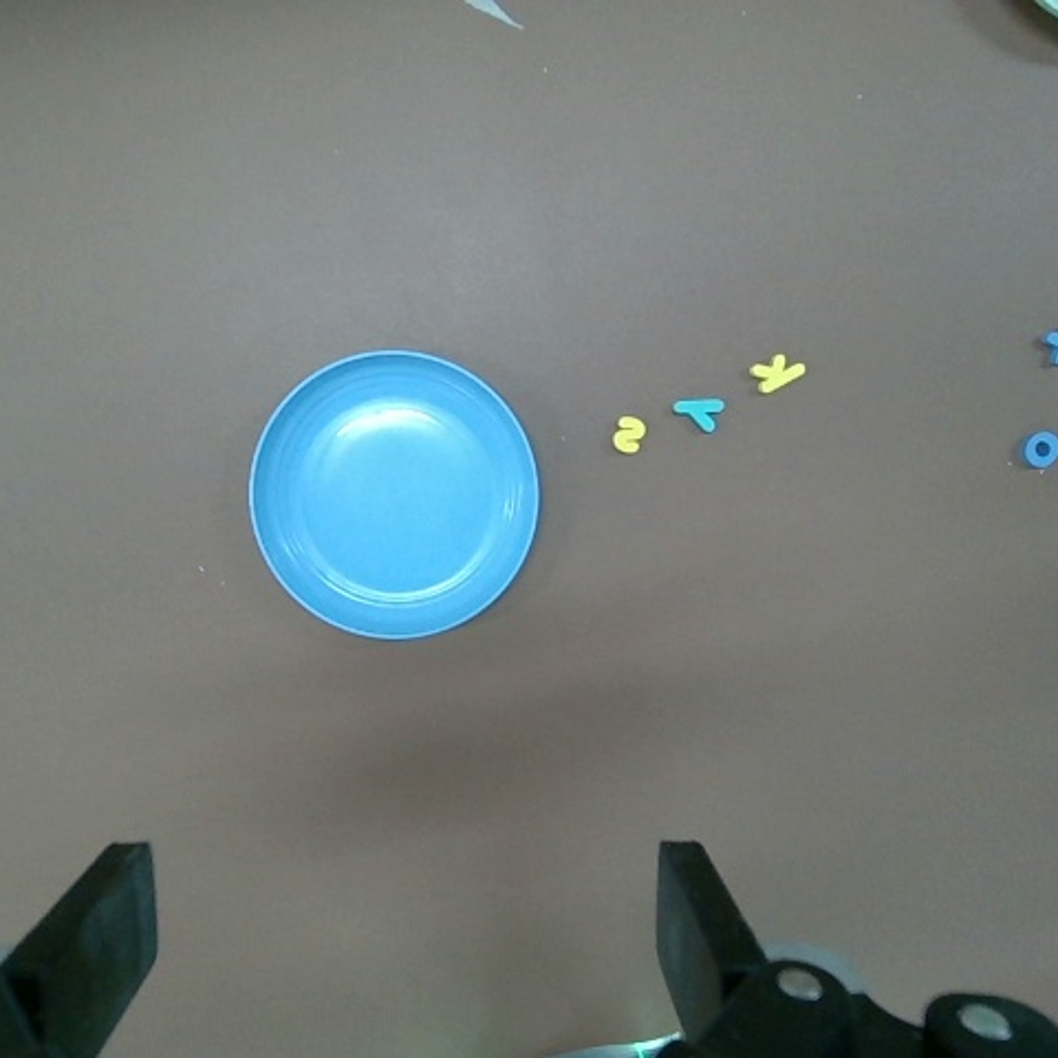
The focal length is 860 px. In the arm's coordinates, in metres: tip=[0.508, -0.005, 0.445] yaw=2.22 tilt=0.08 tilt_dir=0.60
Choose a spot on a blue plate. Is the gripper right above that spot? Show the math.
Blue plate: pixel (393, 494)
Going straight down, the gripper lands at: (451, 520)
Error right in the picture ≈ -0.040 m
Error up in the picture ≈ 0.019 m
Picture right, in the arm's axes = (cos(yaw), sin(yaw)) = (cos(2.22), sin(2.22)) = (-0.605, 0.797)
Picture up, in the arm's axes = (-sin(yaw), cos(yaw)) = (-0.797, -0.605)
Move = error right * picture right + error up * picture up = -0.040 * (-0.605, 0.797) + 0.019 * (-0.797, -0.605) = (0.009, -0.043) m
Goal = tip + move = (0.508, -0.005) + (0.009, -0.043) = (0.517, -0.048) m
Length of the move = sqrt(0.009^2 + (-0.043)^2) = 0.044 m
Lined up (within 0.02 m)? 0.044 >= 0.02, so no
